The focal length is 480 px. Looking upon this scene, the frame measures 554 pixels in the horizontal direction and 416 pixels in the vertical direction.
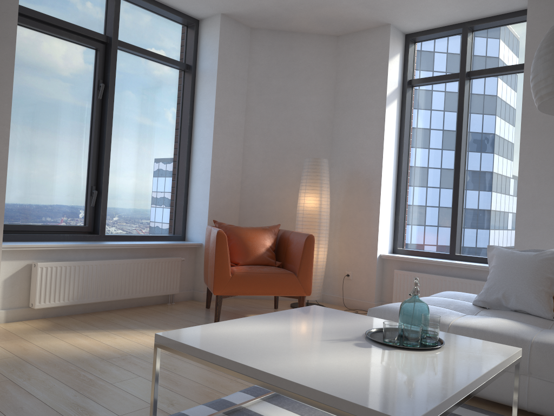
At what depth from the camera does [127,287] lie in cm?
432

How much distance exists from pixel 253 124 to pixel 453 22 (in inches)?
90.9

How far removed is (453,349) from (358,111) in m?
3.62

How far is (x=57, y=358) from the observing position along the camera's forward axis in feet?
9.52

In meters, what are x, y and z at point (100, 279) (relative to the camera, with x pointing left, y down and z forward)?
(1.52, 0.61, 4.12)

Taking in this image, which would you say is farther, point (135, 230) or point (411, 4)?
point (135, 230)

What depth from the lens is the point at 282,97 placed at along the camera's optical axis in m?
5.36

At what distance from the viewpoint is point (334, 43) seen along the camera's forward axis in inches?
213

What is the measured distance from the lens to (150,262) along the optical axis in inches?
177

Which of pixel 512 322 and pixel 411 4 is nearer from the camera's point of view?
pixel 512 322

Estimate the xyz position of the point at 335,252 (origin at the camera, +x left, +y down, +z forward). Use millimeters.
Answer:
(-642, 487, 5298)

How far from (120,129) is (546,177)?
387 centimetres

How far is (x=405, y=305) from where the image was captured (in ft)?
6.88

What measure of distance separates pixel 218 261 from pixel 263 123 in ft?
6.57

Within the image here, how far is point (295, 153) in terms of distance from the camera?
5.37 meters

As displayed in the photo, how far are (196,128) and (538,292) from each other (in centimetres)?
360

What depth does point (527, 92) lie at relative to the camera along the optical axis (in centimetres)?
411

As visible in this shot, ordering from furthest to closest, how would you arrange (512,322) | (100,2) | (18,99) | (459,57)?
(459,57), (100,2), (18,99), (512,322)

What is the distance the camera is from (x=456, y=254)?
4.77 meters

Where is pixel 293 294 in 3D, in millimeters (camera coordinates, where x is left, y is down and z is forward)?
(-142, 747, 4130)

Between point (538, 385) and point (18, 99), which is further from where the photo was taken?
point (18, 99)

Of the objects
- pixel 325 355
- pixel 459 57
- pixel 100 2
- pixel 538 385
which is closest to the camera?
pixel 325 355

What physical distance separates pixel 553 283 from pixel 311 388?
2.21m
